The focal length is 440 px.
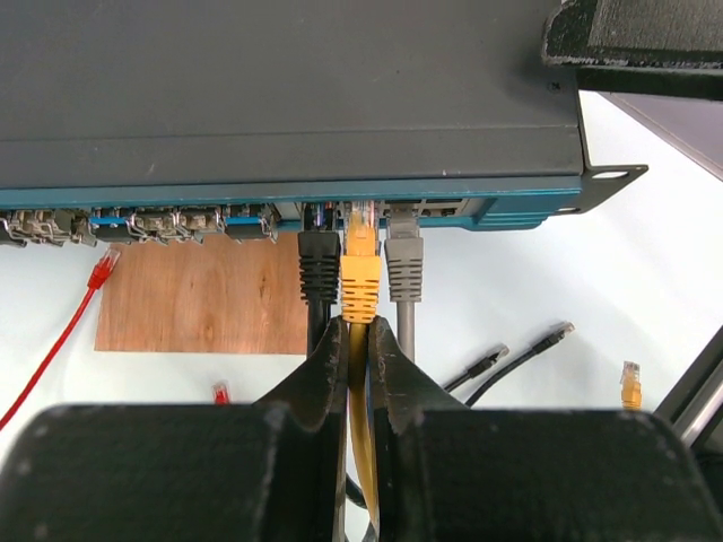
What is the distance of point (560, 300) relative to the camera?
42.5 cm

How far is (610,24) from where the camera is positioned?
11.7cm

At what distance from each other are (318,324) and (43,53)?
127 millimetres

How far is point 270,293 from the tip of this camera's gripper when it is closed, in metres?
0.29

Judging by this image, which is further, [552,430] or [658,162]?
[658,162]

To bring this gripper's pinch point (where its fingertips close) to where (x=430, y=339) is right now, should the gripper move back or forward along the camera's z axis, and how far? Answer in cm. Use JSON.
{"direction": "forward", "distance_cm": 27.2}

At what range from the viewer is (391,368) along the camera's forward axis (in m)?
0.10

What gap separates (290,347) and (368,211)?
11.50 inches

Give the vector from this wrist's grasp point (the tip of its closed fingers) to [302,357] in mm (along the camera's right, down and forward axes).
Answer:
(-59, 62, 273)

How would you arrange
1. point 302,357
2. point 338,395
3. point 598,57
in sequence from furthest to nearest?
point 302,357, point 598,57, point 338,395

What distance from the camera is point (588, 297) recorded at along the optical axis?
425 millimetres

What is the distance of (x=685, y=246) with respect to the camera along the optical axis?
432 mm

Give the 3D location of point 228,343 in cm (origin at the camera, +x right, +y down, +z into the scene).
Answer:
(-13.0, 6.6, 42.0)

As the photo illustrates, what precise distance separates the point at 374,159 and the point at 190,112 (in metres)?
0.06

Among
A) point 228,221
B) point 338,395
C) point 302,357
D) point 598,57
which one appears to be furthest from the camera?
point 302,357

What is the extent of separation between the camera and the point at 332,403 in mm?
78

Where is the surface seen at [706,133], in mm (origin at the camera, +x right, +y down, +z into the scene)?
(357, -147, 457)

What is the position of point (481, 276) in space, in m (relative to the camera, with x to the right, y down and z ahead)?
(0.114, 0.002, 0.432)

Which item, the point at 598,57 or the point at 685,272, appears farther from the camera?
the point at 685,272

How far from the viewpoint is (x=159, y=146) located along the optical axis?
13.7 cm

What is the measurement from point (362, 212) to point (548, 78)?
0.07 m

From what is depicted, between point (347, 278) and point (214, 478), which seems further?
point (347, 278)

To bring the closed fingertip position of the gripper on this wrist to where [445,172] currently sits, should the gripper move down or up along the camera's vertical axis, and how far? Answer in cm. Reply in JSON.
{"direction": "up", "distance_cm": 4.9}

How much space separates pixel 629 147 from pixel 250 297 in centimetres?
41.7

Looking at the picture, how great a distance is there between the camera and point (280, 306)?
0.43 meters

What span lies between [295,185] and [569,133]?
0.285 feet

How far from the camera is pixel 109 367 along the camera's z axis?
0.43 meters
